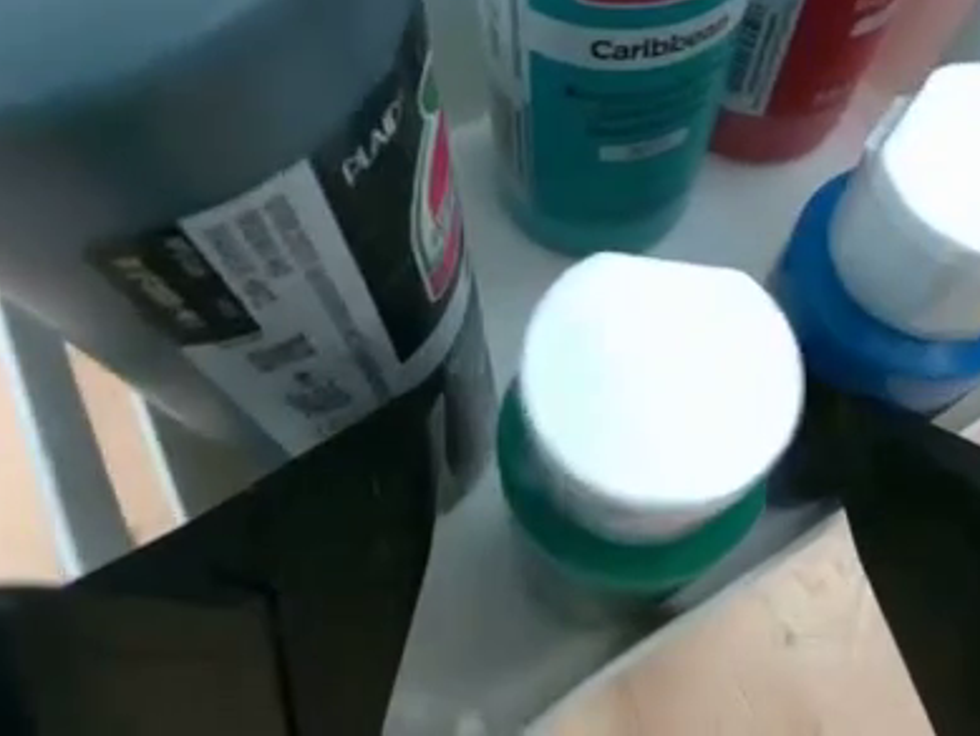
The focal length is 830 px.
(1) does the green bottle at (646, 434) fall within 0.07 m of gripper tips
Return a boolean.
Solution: True
